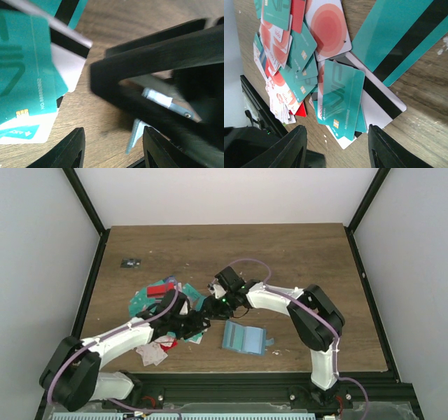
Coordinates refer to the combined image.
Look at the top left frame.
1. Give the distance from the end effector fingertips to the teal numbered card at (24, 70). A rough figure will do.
3 inches
